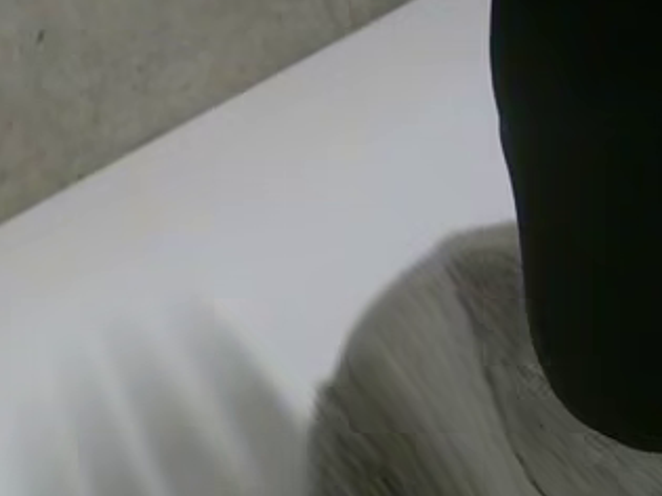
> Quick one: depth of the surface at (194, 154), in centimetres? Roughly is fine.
Depth: 54 cm.
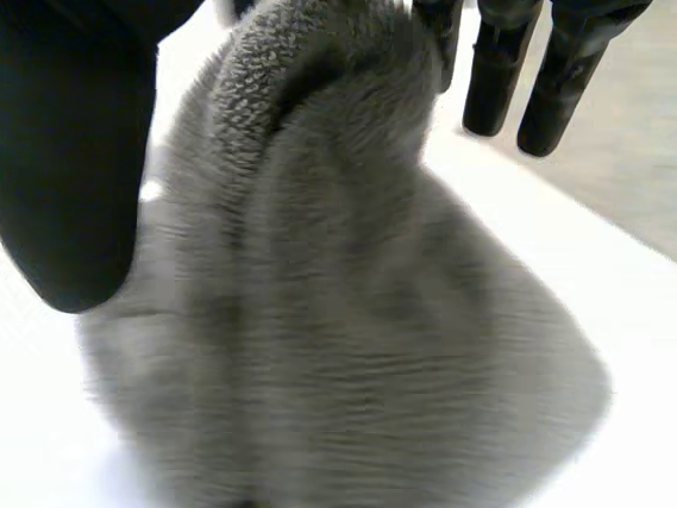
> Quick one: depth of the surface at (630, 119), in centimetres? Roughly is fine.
Depth: 64 cm.
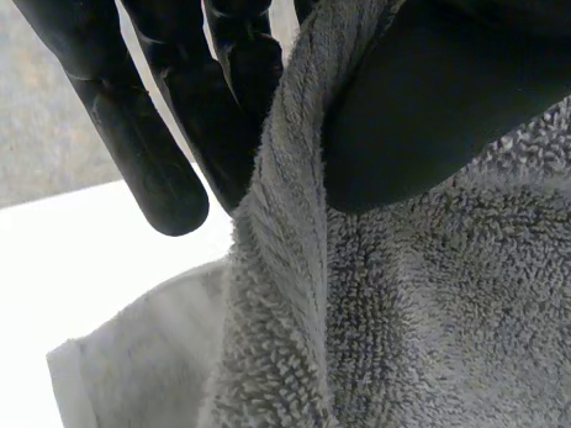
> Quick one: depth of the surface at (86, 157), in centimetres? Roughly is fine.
Depth: 62 cm.
